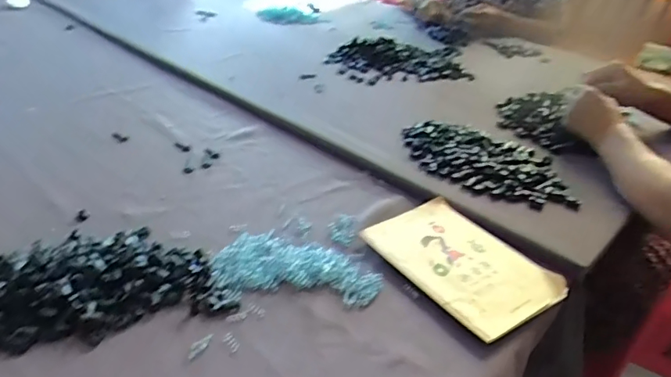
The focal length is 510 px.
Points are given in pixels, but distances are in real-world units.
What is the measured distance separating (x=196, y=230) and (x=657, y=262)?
0.687 meters

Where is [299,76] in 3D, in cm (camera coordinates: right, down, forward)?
(-8.1, -25.0, 113.0)

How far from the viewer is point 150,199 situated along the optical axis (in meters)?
0.704

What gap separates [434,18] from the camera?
1.540 m

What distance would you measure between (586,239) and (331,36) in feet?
3.072

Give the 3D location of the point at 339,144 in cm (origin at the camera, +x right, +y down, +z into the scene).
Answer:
(0.7, -7.4, 85.1)

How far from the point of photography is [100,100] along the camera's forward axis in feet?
3.314

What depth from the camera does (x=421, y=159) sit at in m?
0.809

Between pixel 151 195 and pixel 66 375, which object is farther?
pixel 151 195

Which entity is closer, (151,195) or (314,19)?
(151,195)

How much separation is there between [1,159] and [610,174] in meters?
0.940

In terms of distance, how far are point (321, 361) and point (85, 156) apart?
0.543m

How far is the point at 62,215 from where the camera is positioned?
66.7cm

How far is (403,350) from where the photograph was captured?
0.510 m

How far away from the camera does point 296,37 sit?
1.419 meters

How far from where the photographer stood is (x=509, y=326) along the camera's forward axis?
53.4 cm

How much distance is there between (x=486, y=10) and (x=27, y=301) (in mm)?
1414

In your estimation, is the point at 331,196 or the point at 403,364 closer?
the point at 403,364

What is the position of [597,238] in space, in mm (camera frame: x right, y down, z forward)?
(339, 65, 657)

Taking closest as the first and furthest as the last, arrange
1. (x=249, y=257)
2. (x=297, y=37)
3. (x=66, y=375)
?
(x=66, y=375) → (x=249, y=257) → (x=297, y=37)

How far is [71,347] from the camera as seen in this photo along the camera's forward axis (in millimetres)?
484

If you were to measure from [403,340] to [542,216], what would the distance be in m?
0.306

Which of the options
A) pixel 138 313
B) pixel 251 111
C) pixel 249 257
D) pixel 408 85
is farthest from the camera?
pixel 408 85
